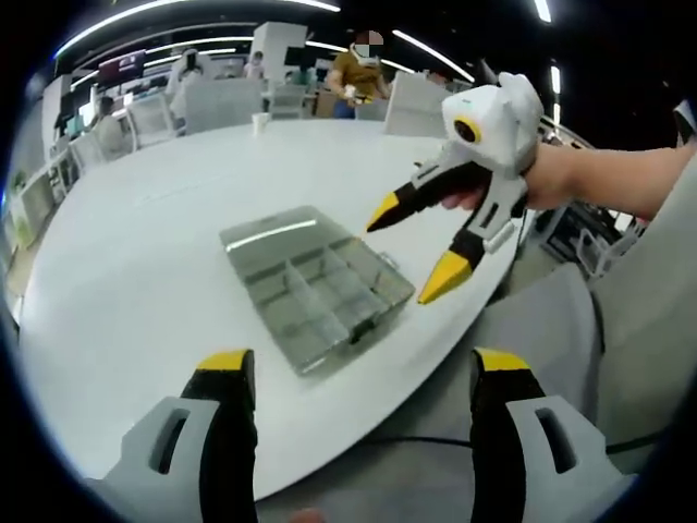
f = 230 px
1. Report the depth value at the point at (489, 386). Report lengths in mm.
roughly 72 mm
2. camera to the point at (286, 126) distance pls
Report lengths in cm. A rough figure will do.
roughly 92 cm
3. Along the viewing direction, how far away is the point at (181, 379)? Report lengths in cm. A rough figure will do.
roughly 16 cm
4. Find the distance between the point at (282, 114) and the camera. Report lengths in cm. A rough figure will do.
roughly 233 cm
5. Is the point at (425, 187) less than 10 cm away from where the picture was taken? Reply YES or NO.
NO
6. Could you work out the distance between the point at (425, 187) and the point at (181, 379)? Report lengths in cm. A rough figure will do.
roughly 32 cm
